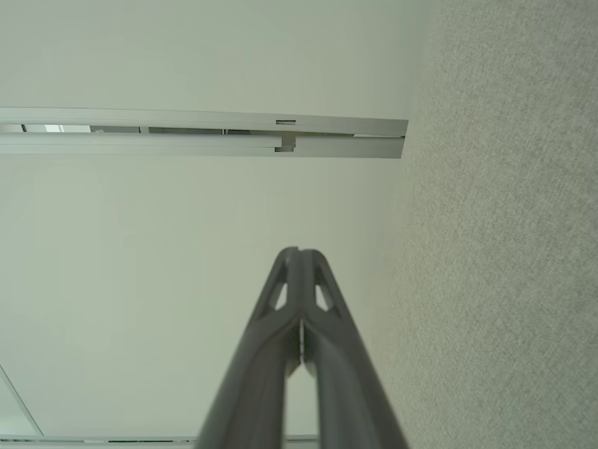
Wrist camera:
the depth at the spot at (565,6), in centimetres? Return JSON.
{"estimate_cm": 18}
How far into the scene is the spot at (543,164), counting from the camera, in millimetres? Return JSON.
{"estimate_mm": 197}
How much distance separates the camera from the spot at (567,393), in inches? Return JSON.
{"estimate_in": 7}
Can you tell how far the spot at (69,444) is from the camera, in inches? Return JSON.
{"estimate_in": 38}
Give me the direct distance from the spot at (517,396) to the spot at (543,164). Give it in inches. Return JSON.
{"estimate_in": 5}
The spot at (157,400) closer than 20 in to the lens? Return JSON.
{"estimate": false}
